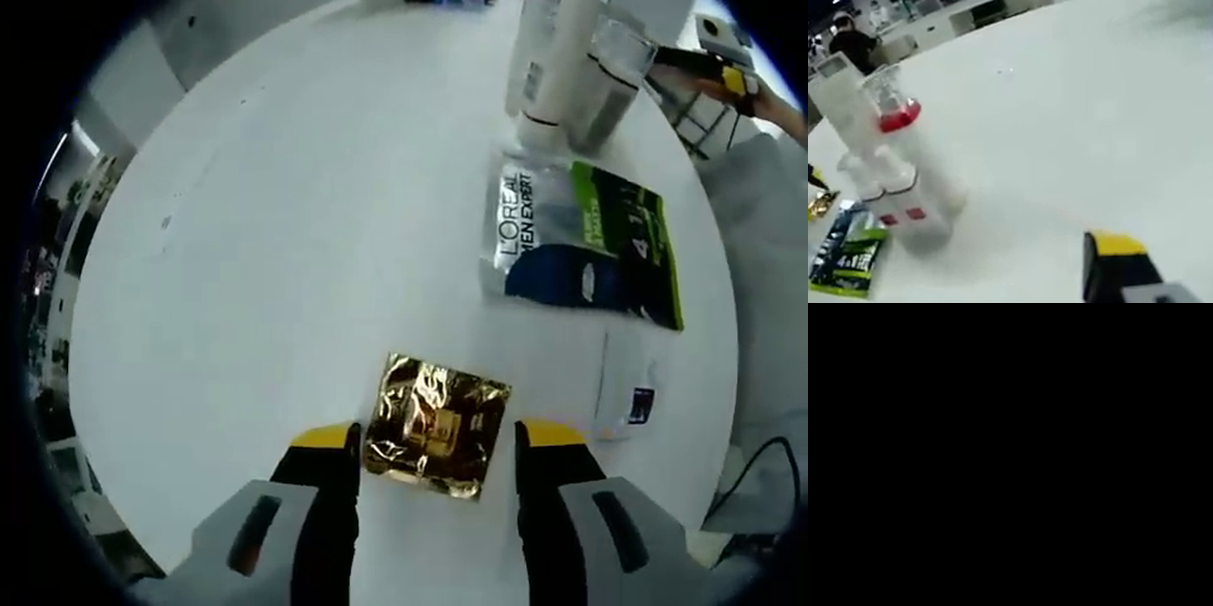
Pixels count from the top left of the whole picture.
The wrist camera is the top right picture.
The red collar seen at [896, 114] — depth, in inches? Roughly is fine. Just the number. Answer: 8
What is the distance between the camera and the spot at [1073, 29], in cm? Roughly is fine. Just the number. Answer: 64
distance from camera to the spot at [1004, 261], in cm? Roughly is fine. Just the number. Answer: 22
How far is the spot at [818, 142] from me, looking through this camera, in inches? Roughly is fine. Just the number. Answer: 24
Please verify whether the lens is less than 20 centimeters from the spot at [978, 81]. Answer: No.
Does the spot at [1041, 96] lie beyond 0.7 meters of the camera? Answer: No.
